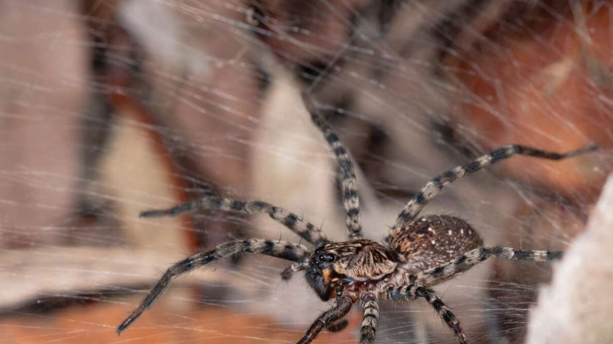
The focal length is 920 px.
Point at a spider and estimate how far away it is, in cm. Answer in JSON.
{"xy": [360, 259], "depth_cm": 9.0}
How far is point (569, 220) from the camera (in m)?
0.089
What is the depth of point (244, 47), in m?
0.097
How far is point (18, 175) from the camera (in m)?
0.092
